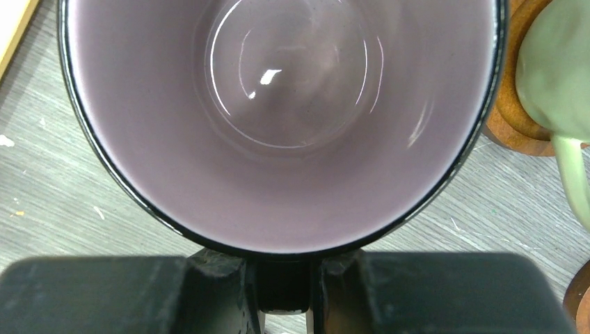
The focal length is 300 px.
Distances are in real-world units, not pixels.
Measured point to point, point 305,71 and point 139,179 are ten centimetres apart.
Measured point to point, point 110,182 and point 536,35 are twenty-five centimetres apart.
Measured point to point, point 516,213 and point 232,46 are twenty-two centimetres apart.
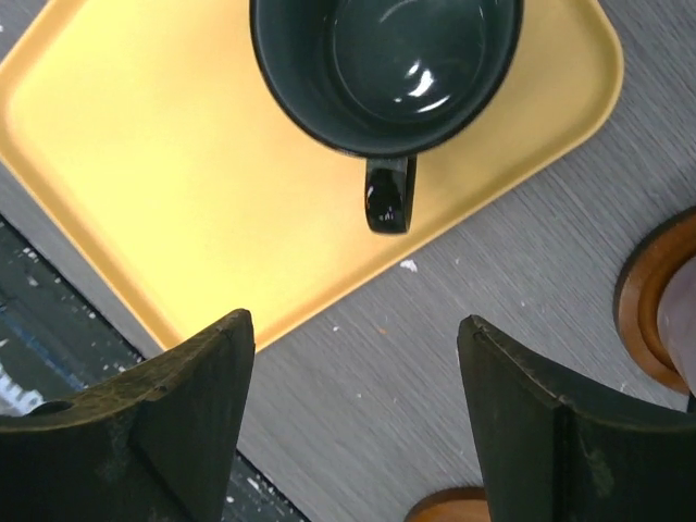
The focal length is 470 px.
Measured point to point, point 358,344 and point 225,110 are sixteen centimetres apart.
Measured point to point, point 510,476 and point 464,409 are twenty-one centimetres apart.
Measured point to point, point 318,262 and point 185,203 are nine centimetres apart.
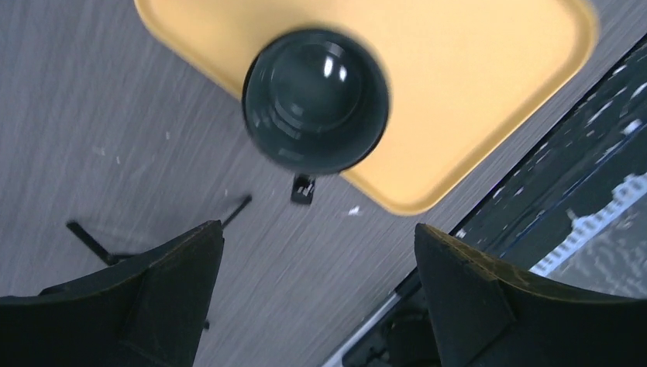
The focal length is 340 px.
Measured point to point, point 373,261 and point 47,169 are thirty-four centimetres apart.
Measured point to point, point 555,339 and point 325,145 are twenty-one centimetres apart.
Measured point to point, point 452,65 and point 228,289 are thirty-two centimetres apart.
